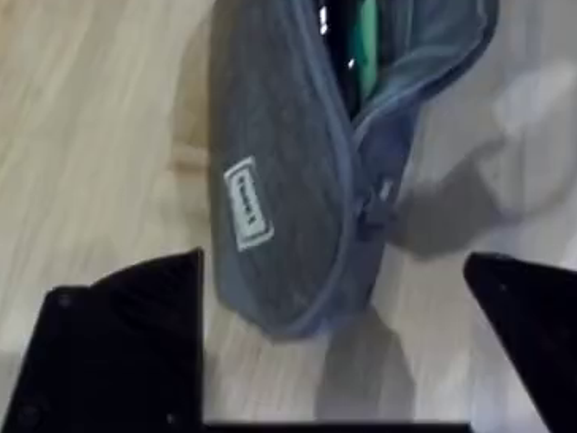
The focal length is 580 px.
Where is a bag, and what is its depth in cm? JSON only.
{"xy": [308, 164], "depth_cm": 23.1}
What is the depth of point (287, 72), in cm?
23.3
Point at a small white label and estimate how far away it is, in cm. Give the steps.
Pixel: (254, 230)
Endpoints: (235, 166), (258, 245)
Size in pixels = √((258 - 235)² + (245 - 166)²) = 82 px
Real size ≈ 3.8 cm
Distance from the camera = focal length × real size / size in pixels = 580 × 3.8 / 82 = 26.9 cm
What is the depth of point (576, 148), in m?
0.354
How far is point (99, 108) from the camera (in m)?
0.295
